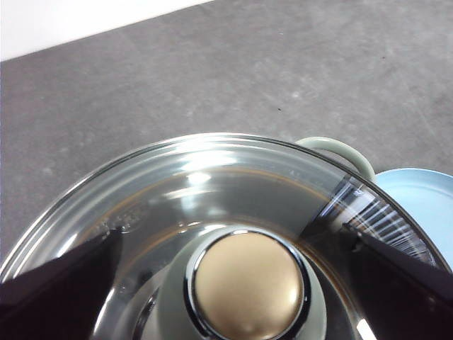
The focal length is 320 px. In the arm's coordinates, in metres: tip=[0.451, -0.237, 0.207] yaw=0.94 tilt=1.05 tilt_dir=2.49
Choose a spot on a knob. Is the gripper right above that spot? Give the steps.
Knob: at (248, 283)
Going straight down, the gripper lands at: (231, 235)
Error right in the image ≈ 0.006 m
Error up in the image ≈ -0.020 m
Image right, in the arm's axes = (cos(yaw), sin(yaw)) = (cos(0.94), sin(0.94)) = (0.590, 0.808)
Image up, in the arm's axes = (-sin(yaw), cos(yaw)) = (-0.808, 0.590)
Move = error right × image right + error up × image up = 0.006 × (0.590, 0.808) + (-0.020) × (-0.808, 0.590) = (0.020, -0.007) m
New position = tip + move = (0.451, -0.237) + (0.020, -0.007) = (0.471, -0.244) m
Length of the move = √(0.020² + (-0.007)²) = 0.021 m
Lined up (within 0.02 m)? 0.021 ≥ 0.02, so no
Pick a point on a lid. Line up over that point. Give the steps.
Lid: at (213, 177)
Going straight down, the gripper lands at: (231, 235)
Error right in the image ≈ -0.010 m
Error up in the image ≈ 0.071 m
Image right, in the arm's axes = (cos(yaw), sin(yaw)) = (cos(0.94), sin(0.94)) = (0.590, 0.808)
Image up, in the arm's axes = (-sin(yaw), cos(yaw)) = (-0.808, 0.590)
Move = error right × image right + error up × image up = -0.010 × (0.590, 0.808) + 0.071 × (-0.808, 0.590) = (-0.063, 0.034) m
New position = tip + move = (0.451, -0.237) + (-0.063, 0.034) = (0.388, -0.203) m
Length of the move = √((-0.063)² + 0.034²) = 0.072 m
Lined up already (within 0.02 m)? 0.072 ≥ 0.02, so no
